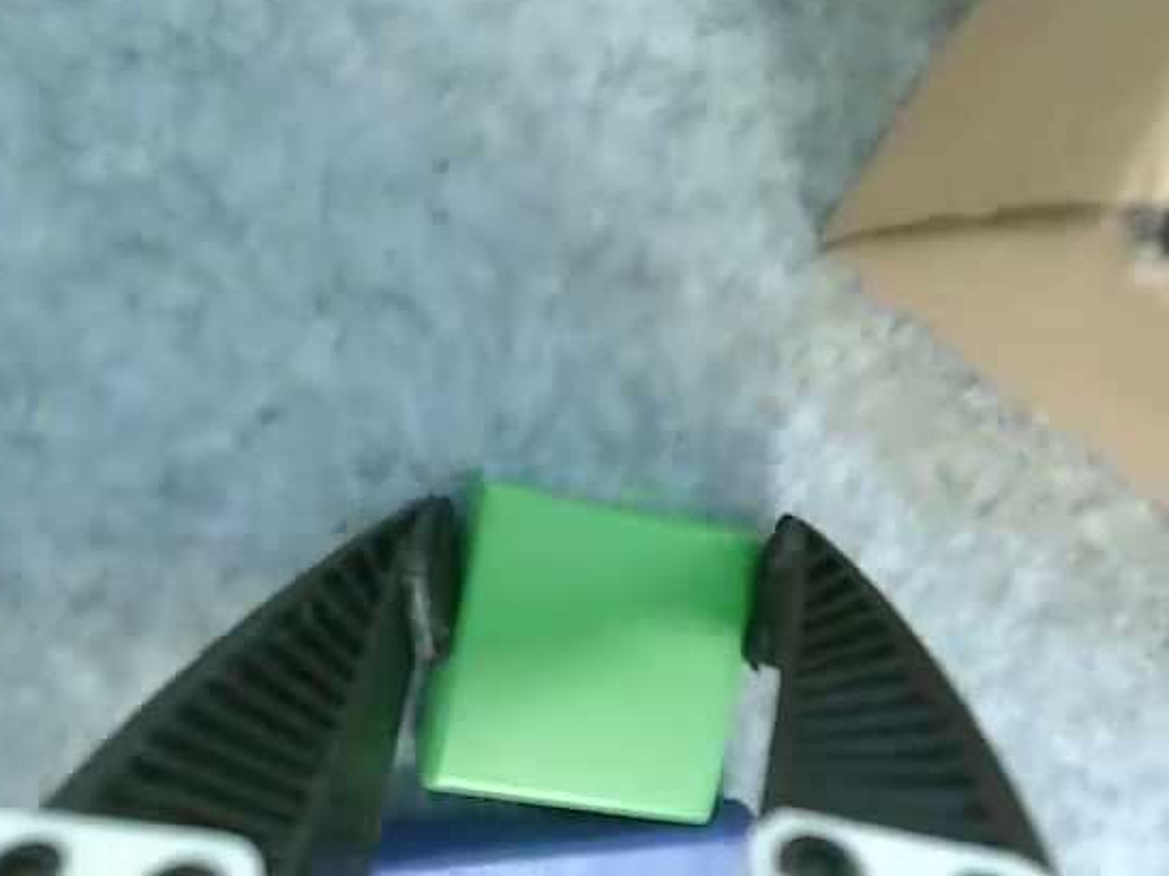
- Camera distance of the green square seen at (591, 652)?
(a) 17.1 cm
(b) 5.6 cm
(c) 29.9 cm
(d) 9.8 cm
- d
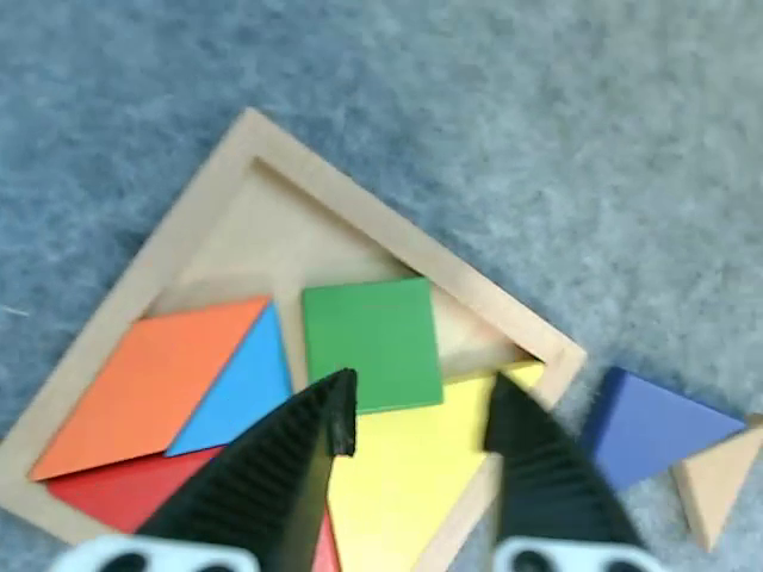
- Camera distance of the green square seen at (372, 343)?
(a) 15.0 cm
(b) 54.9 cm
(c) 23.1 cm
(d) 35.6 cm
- a
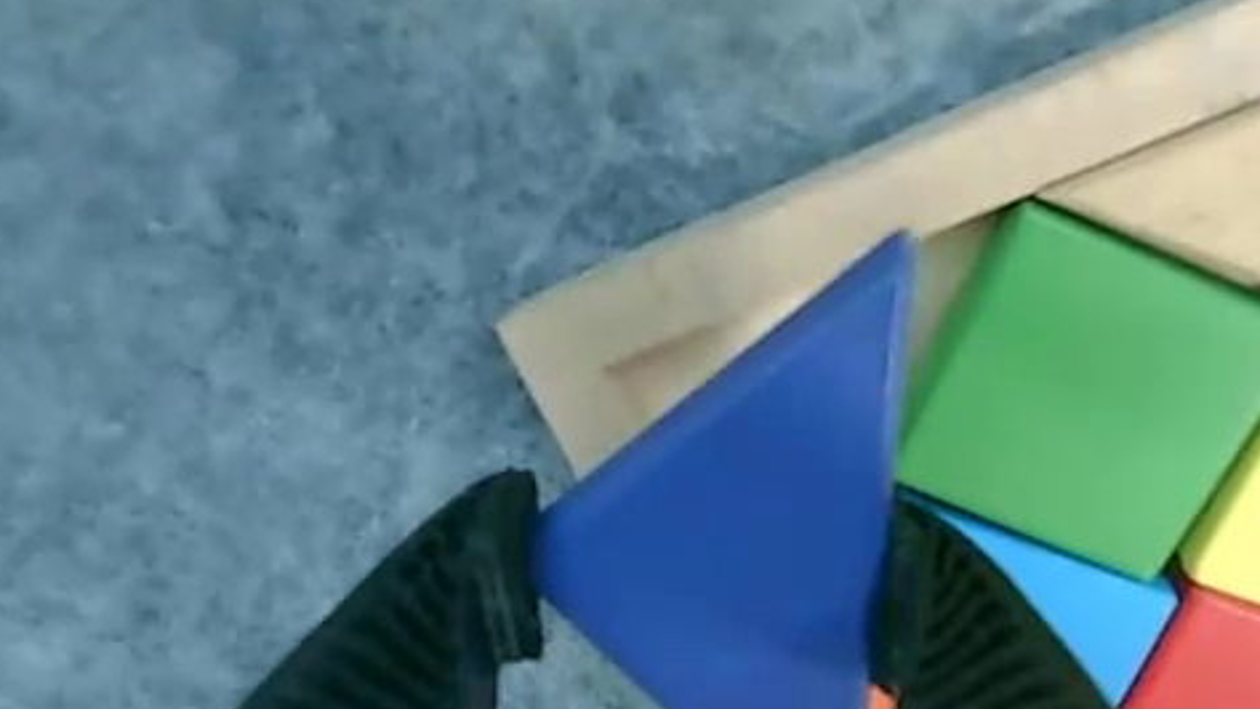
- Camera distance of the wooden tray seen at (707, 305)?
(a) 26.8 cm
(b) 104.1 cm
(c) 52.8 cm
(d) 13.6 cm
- d
